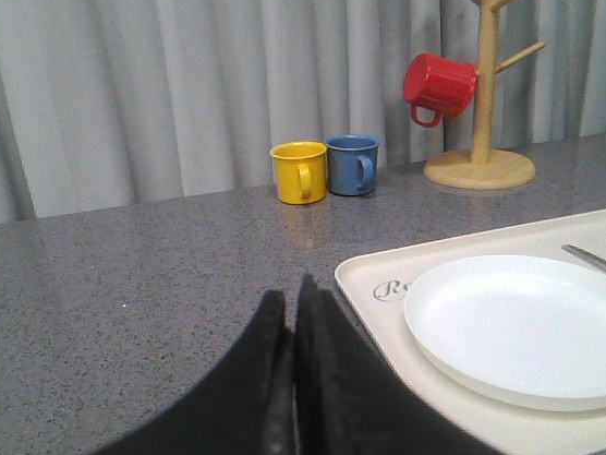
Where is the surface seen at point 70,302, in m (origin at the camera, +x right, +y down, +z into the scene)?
(-0.227, 0.073, 0.528)

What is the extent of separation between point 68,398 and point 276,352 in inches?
14.31

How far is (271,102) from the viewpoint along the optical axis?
77.1cm

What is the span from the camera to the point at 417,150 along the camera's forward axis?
0.855 meters

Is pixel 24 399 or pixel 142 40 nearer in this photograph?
pixel 24 399

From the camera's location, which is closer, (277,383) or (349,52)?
(277,383)

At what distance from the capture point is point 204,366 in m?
0.421

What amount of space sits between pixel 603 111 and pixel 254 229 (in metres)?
0.641

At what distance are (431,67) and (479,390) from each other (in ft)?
1.490

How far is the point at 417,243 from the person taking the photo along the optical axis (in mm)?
590

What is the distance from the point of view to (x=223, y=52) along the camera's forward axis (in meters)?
0.737

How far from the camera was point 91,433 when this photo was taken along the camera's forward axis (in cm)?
36.6

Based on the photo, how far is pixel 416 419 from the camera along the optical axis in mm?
70

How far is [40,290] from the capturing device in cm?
55.6

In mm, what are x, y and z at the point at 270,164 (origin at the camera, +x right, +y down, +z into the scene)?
(-49, -97, 814)

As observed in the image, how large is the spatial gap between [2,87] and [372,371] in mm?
749

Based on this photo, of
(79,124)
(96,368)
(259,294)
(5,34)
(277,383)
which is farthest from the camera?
(79,124)

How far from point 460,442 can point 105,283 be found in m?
0.542

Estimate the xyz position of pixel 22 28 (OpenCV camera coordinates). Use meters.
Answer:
(-0.345, -0.244, 0.651)

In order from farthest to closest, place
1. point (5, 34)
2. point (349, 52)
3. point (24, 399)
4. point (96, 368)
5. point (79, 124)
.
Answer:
point (349, 52), point (79, 124), point (5, 34), point (96, 368), point (24, 399)

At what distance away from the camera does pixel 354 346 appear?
93 millimetres

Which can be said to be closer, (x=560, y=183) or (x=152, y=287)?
(x=152, y=287)

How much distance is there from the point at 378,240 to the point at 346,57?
12.42 inches
